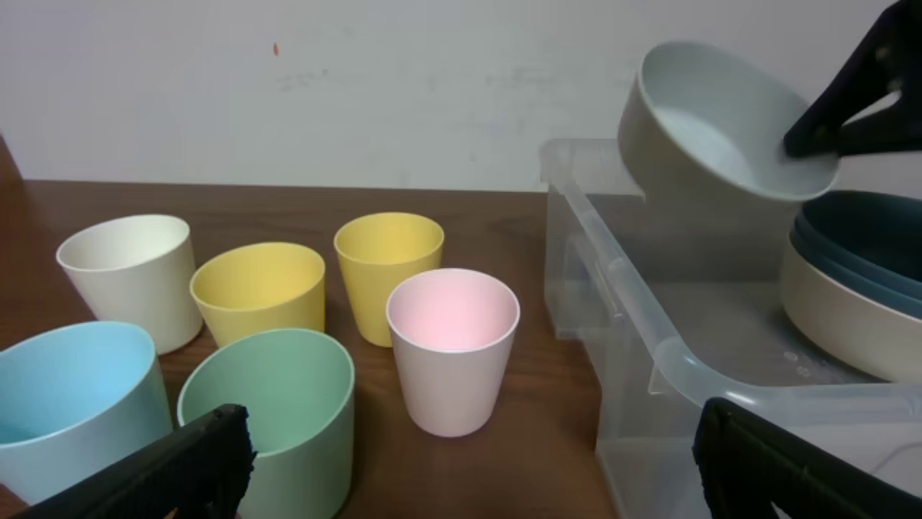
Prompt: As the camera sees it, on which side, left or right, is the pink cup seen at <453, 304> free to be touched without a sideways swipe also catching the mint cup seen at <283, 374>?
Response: right

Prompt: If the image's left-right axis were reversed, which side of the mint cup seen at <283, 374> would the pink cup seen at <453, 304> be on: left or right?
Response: left

